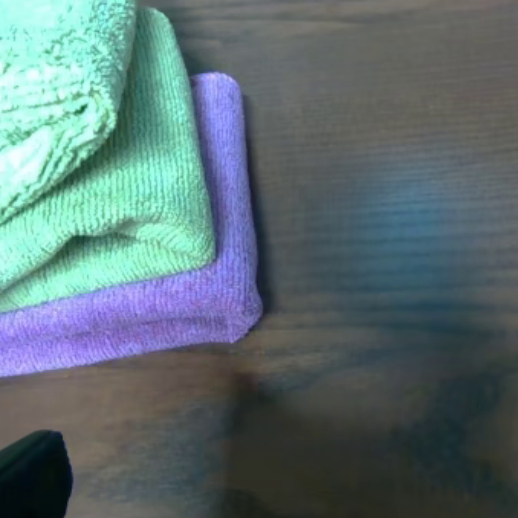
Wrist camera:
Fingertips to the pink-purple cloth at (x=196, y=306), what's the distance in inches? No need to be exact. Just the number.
3
